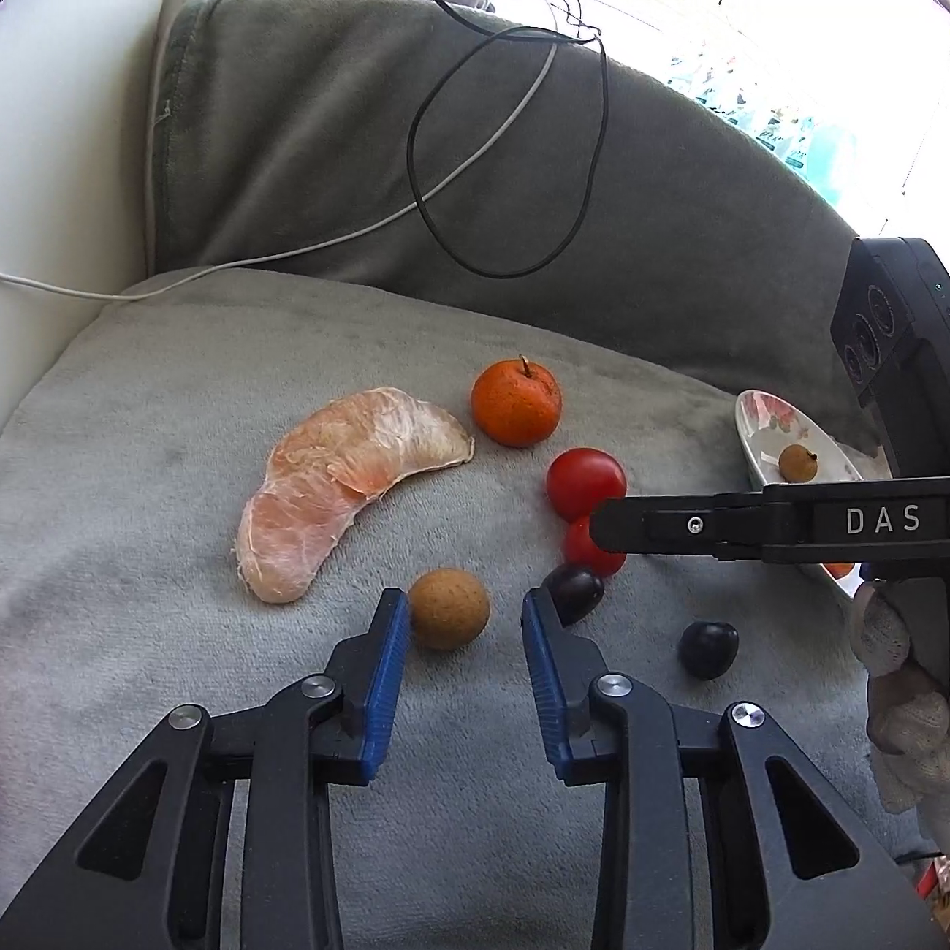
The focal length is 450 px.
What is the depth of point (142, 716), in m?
0.09
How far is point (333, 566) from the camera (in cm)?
14.1
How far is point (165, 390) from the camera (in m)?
0.16
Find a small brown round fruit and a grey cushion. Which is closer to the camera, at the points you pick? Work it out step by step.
Small brown round fruit: pixel (448, 598), depth ≈ 12.5 cm
Grey cushion: pixel (87, 601), depth ≈ 10.1 cm
Compare the depths: 10.1 < 12.5
Answer: grey cushion
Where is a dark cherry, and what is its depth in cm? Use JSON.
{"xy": [708, 644], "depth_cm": 14.4}
